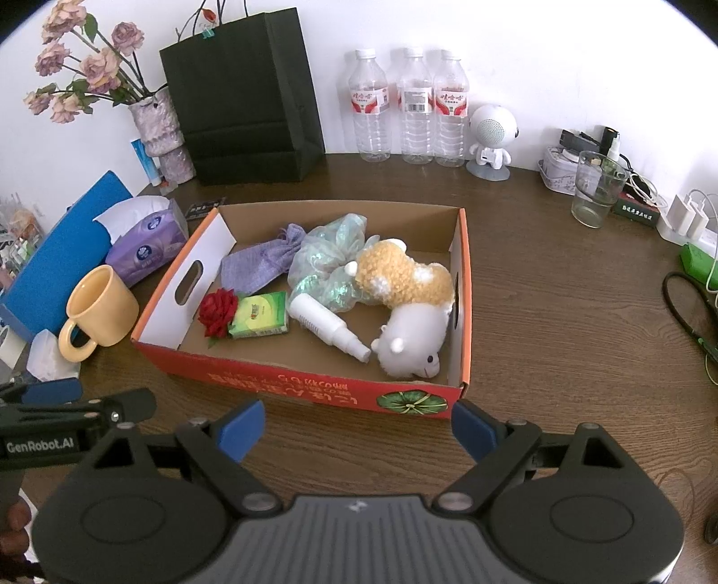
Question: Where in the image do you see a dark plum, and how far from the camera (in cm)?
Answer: Dark plum not found

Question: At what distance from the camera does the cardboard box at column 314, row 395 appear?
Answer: Around 29.3 centimeters

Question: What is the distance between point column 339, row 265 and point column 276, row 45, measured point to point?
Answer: Around 37.4 centimeters

